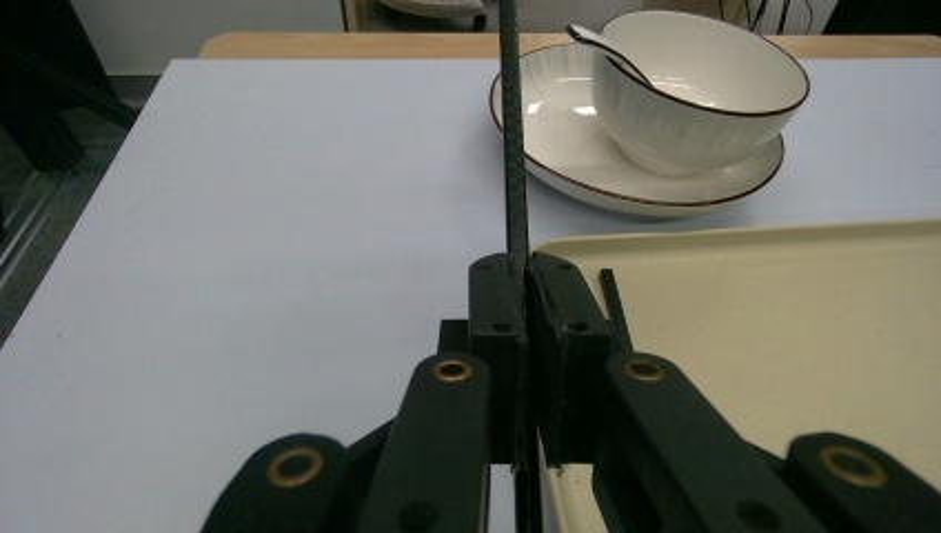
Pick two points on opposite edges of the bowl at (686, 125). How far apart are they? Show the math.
Actual span ~ 11.0 cm
Edges: (593, 93), (806, 93)
Span in pixels = 806 - 593 = 213 px
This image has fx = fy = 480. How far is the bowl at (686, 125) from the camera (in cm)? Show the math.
Distance = focal length * actual span / span in pixels = 480 * 11.0 / 213 = 24.8 cm
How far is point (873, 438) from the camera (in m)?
0.20
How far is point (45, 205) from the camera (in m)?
1.07
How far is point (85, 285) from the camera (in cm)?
22.9
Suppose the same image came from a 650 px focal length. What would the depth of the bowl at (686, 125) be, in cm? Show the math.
Distance = focal length * actual span / span in pixels = 650 * 11.0 / 213 = 33.6 cm
